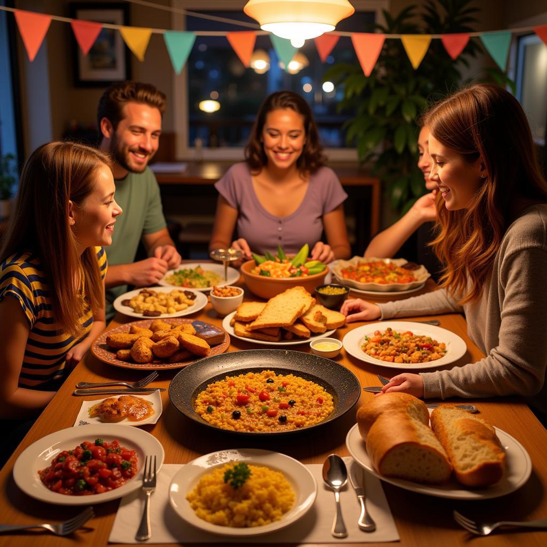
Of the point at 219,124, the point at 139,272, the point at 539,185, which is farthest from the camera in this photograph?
the point at 219,124

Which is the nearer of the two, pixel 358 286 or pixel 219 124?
pixel 358 286

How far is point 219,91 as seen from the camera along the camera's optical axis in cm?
704

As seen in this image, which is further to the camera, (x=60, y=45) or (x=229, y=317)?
(x=60, y=45)

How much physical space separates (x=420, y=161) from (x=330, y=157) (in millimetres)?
3821

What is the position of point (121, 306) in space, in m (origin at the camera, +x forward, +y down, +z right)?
(2.05, 0.11, -0.52)

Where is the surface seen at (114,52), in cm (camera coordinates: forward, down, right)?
(576, -212, -153)

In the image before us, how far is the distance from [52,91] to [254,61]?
6.23 feet

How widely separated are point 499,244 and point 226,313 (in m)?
0.89

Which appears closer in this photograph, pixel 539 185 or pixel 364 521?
pixel 364 521

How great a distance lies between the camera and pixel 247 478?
1.01 metres

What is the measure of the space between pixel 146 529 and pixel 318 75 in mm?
6607

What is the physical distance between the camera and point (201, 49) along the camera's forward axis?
6.93m

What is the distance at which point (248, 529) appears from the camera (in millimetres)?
953

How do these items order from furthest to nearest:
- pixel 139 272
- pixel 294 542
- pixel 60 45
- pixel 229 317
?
pixel 60 45
pixel 139 272
pixel 229 317
pixel 294 542

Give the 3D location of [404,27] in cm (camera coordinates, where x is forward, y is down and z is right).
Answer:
(461, -189, 101)

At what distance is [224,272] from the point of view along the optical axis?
8.39ft

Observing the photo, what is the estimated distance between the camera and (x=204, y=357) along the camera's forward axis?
1604mm

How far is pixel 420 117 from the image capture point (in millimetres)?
2066

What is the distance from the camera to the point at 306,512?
3.31ft

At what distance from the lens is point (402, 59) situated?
4.59 m

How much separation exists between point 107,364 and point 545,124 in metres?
4.28

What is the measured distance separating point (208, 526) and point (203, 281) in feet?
4.77
